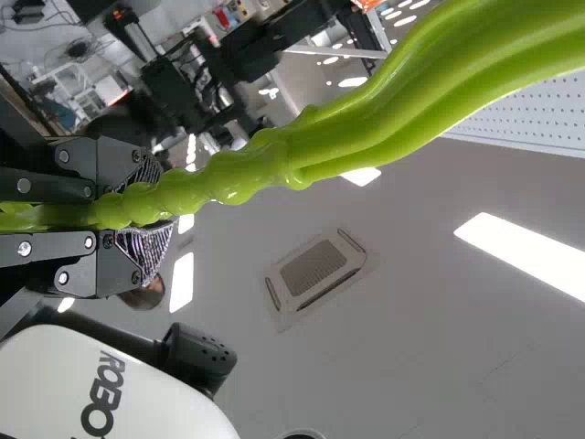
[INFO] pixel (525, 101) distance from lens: 0.59 m
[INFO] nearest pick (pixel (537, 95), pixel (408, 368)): pixel (537, 95)
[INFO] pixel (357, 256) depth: 2.90 m
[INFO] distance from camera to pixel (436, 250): 2.51 m
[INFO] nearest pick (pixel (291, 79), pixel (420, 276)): pixel (420, 276)
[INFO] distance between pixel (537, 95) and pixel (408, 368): 1.71 m
